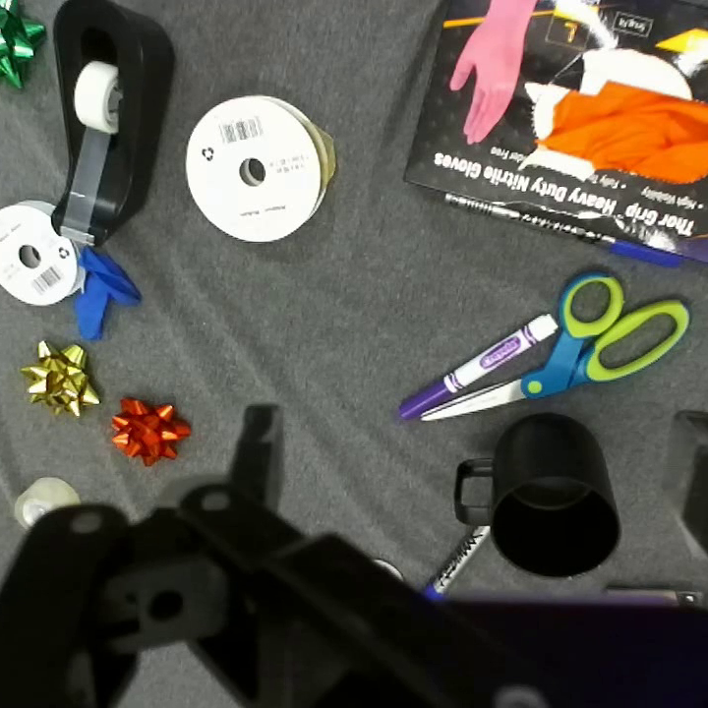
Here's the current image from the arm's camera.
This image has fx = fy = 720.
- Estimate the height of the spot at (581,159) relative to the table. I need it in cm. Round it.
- 6 cm
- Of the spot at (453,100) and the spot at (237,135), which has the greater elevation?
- The spot at (453,100)
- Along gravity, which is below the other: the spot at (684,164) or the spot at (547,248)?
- The spot at (547,248)
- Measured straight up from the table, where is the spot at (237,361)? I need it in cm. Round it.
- 0 cm
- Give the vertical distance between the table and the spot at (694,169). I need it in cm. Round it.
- 6 cm
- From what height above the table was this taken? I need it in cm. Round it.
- 53 cm
